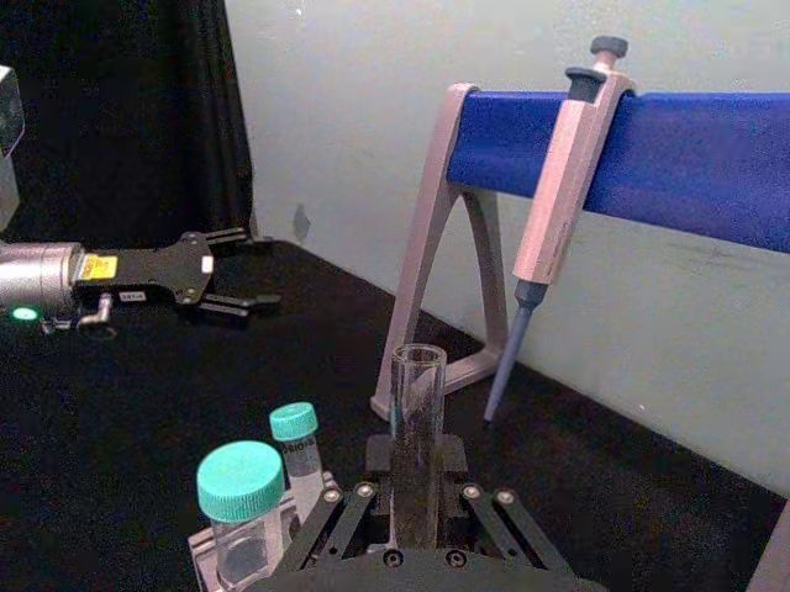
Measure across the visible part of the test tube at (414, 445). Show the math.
True size ≈ 1.4 cm
Endpoints: (393, 445), (440, 446)
Size in the image = sqrt((440 - 393)^2 + (446 - 445)^2) = 47 px
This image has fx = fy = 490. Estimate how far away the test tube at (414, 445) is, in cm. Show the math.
Distance from the camera = focal length * true size / size in the image = 490 * 1.4 / 47 = 14.6 cm
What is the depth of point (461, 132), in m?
0.360
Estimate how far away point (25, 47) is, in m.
0.750
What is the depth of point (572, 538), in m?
0.315
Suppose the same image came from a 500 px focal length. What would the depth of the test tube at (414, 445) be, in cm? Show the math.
Distance from the camera = focal length * true size / size in the image = 500 * 1.4 / 47 = 14.9 cm
